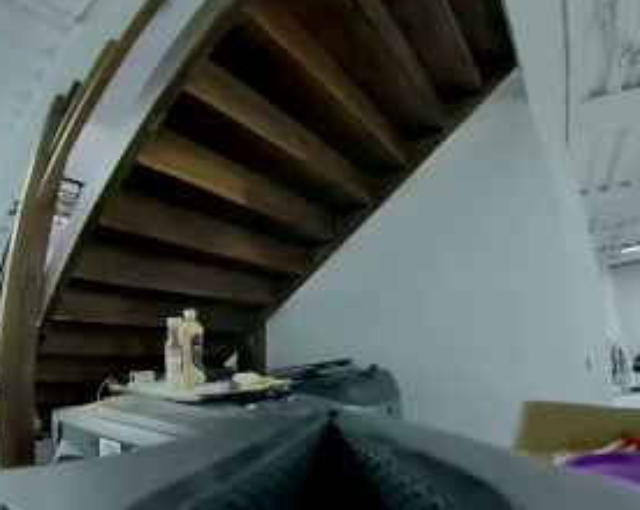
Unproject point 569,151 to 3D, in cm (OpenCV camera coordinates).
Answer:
(185.2, -76.9, 220.0)

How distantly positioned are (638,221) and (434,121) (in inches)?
186.88

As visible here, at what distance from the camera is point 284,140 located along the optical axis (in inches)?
51.55

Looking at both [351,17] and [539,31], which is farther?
[539,31]

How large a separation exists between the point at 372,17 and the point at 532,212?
1.138 m

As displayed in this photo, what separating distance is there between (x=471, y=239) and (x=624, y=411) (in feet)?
3.286

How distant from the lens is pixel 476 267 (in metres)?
1.598

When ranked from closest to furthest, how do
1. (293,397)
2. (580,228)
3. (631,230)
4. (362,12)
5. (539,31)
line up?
1. (293,397)
2. (362,12)
3. (539,31)
4. (580,228)
5. (631,230)

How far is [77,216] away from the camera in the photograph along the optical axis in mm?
1152

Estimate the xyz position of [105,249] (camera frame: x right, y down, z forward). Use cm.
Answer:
(-92.8, -2.2, 140.1)

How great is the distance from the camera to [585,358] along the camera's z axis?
127.7 centimetres

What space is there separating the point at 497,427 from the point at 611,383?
1.165 meters

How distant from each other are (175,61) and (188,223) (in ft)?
2.345

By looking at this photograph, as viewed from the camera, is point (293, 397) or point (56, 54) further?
point (56, 54)

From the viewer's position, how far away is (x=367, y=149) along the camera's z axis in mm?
1644

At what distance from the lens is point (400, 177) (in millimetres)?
1851

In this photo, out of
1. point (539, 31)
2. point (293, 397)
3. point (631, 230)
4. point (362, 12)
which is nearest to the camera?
point (293, 397)

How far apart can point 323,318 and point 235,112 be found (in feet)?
4.119

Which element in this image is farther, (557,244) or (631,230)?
(631,230)

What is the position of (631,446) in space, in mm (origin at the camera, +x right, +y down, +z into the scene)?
(946, 599, 772)

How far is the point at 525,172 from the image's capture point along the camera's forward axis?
61.24 inches

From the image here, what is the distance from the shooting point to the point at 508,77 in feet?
5.319

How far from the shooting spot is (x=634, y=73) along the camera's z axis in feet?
5.347
